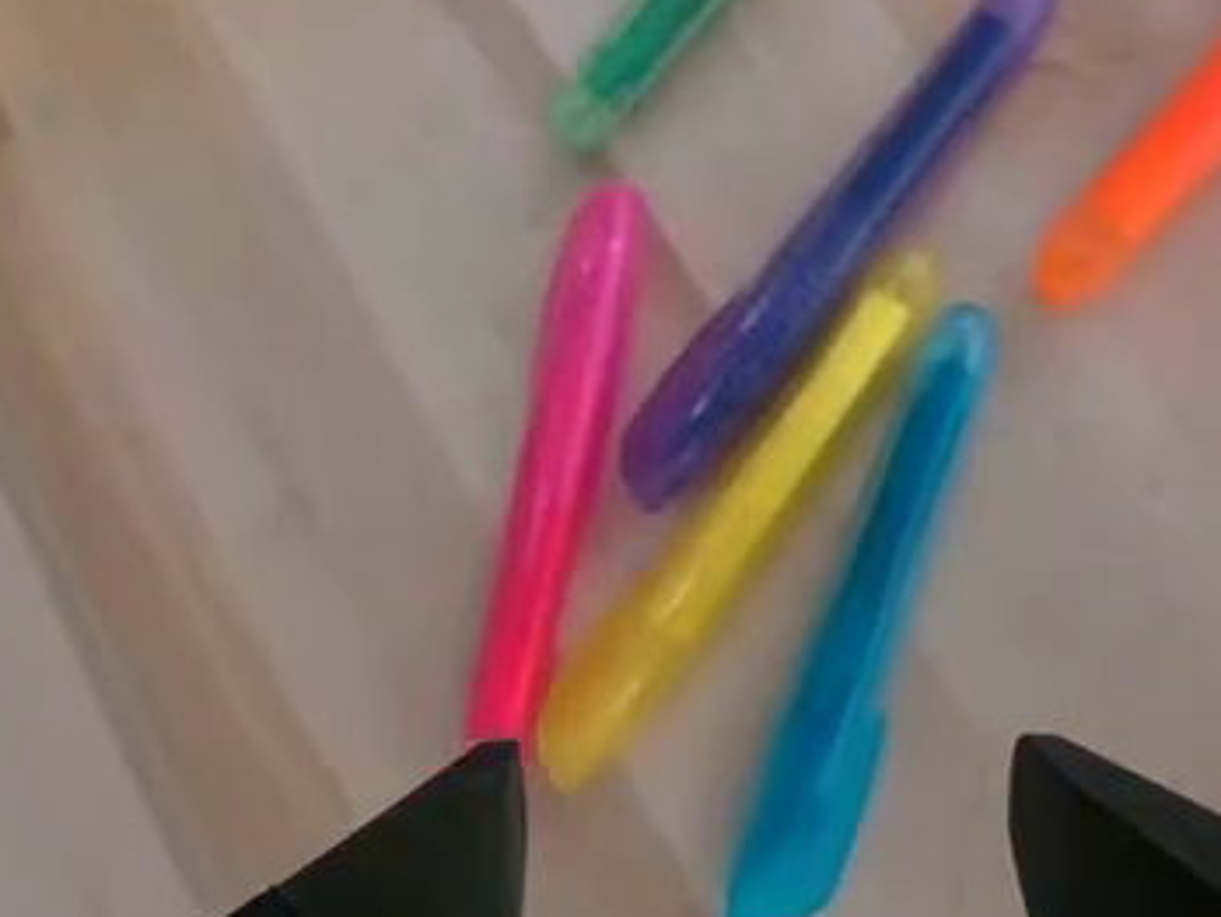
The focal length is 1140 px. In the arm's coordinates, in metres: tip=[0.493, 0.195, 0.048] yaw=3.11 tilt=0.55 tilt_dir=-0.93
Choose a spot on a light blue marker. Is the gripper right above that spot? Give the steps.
Light blue marker: pixel (816, 785)
Where the gripper would land: (883, 767)
Offset right in the picture: about -0.008 m
Offset up in the picture: about -0.002 m
Picture right, in the arm's axes = (cos(yaw), sin(yaw)) = (cos(3.11), sin(3.11)) = (-1.000, 0.032)
Picture up, in the arm's axes = (-sin(yaw), cos(yaw)) = (-0.032, -1.000)
Move = offset right * picture right + offset up * picture up = -0.008 * (-1.000, 0.032) + (-0.002) * (-0.032, -1.000) = (0.008, 0.002) m
New position = tip + move = (0.493, 0.195) + (0.008, 0.002) = (0.501, 0.197) m
Length of the move = sqrt(0.008^2 + 0.002^2) = 0.008 m
Lined up (within 0.02 m)? 0.008 < 0.02, so yes
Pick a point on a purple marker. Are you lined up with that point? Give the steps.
Purple marker: pixel (739, 362)
Where the gripper would land: (883, 767)
Offset right in the picture: about -0.020 m
Offset up in the picture: about 0.056 m
Picture right, in the arm's axes = (cos(yaw), sin(yaw)) = (cos(3.11), sin(3.11)) = (-1.000, 0.032)
Picture up, in the arm's axes = (-sin(yaw), cos(yaw)) = (-0.032, -1.000)
Move = offset right * picture right + offset up * picture up = -0.020 * (-1.000, 0.032) + 0.056 * (-0.032, -1.000) = (0.018, -0.057) m
New position = tip + move = (0.493, 0.195) + (0.018, -0.057) = (0.511, 0.138) m
Length of the move = sqrt(0.018^2 + (-0.057)^2) = 0.060 m
Lined up (within 0.02 m)? 0.060 >= 0.02, so no
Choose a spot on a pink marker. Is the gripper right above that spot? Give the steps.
Pink marker: pixel (600, 260)
Where the gripper would land: (883, 767)
Offset right in the picture: about -0.041 m
Offset up in the picture: about 0.074 m
Picture right, in the arm's axes = (cos(yaw), sin(yaw)) = (cos(3.11), sin(3.11)) = (-1.000, 0.032)
Picture up, in the arm's axes = (-sin(yaw), cos(yaw)) = (-0.032, -1.000)
Move = offset right * picture right + offset up * picture up = -0.041 * (-1.000, 0.032) + 0.074 * (-0.032, -1.000) = (0.039, -0.075) m
New position = tip + move = (0.493, 0.195) + (0.039, -0.075) = (0.532, 0.120) m
Length of the move = sqrt(0.039^2 + (-0.075)^2) = 0.085 m
Lined up (within 0.02 m)? 0.085 >= 0.02, so no
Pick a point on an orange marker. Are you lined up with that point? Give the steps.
Orange marker: pixel (1082, 267)
Where the gripper would land: (883, 767)
Offset right in the picture: about 0.026 m
Offset up in the picture: about 0.066 m
Picture right, in the arm's axes = (cos(yaw), sin(yaw)) = (cos(3.11), sin(3.11)) = (-1.000, 0.032)
Picture up, in the arm's axes = (-sin(yaw), cos(yaw)) = (-0.032, -1.000)
Move = offset right * picture right + offset up * picture up = 0.026 * (-1.000, 0.032) + 0.066 * (-0.032, -1.000) = (-0.028, -0.065) m
New position = tip + move = (0.493, 0.195) + (-0.028, -0.065) = (0.465, 0.130) m
Length of the move = sqrt((-0.028)^2 + (-0.065)^2) = 0.071 m
Lined up (within 0.02 m)? 0.071 >= 0.02, so no
